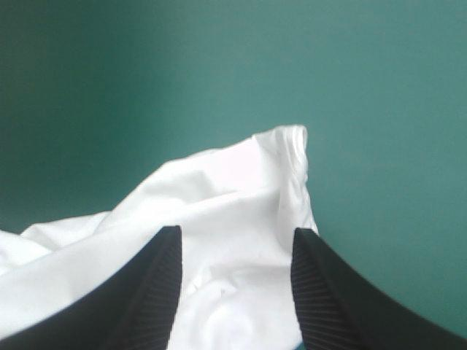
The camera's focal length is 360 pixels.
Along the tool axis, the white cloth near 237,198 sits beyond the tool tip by 0.11 m.
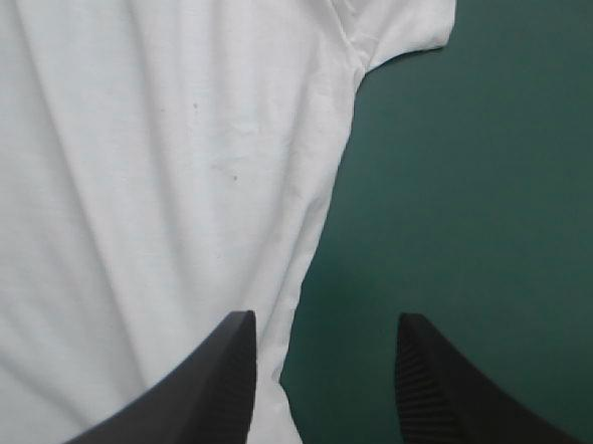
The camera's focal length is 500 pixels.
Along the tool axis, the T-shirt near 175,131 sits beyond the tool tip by 0.21 m.
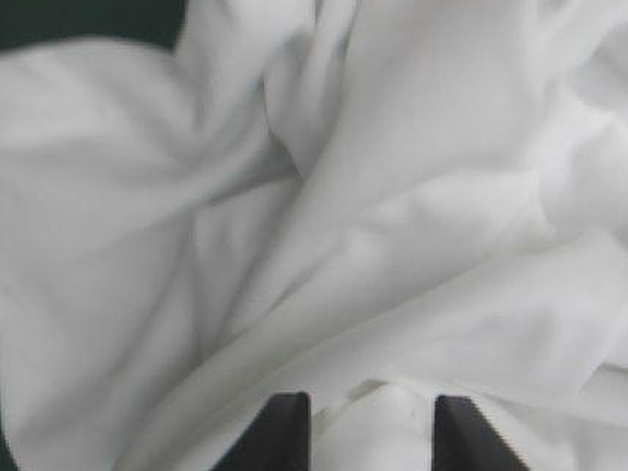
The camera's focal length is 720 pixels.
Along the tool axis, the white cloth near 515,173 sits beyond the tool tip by 0.06 m.
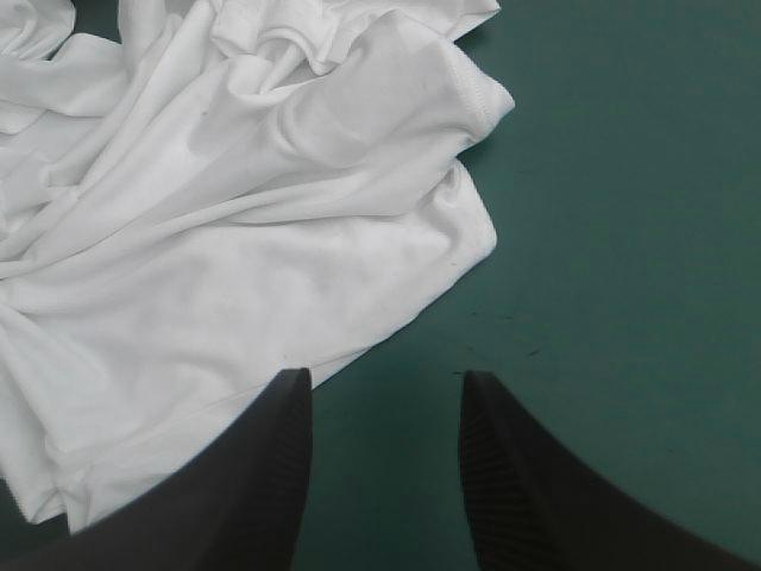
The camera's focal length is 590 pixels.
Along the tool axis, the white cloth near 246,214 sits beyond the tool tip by 0.22 m.
